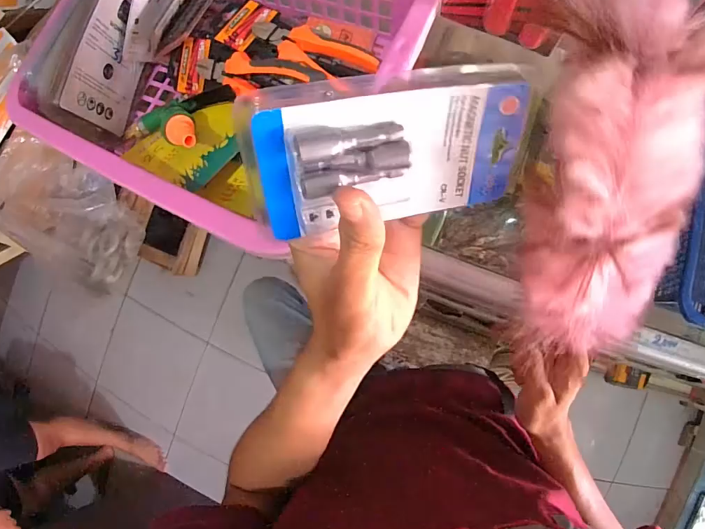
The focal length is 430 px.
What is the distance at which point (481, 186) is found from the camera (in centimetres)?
20.7

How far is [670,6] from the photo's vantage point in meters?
0.112

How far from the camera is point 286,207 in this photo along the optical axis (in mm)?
184

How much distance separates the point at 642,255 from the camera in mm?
197

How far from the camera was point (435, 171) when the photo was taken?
0.638 feet

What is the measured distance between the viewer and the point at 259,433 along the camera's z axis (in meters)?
0.318

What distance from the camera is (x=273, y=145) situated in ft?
0.536

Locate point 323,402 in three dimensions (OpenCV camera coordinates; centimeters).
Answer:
(-2.0, 9.1, 27.2)

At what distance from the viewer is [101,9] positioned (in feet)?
1.088

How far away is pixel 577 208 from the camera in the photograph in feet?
0.566
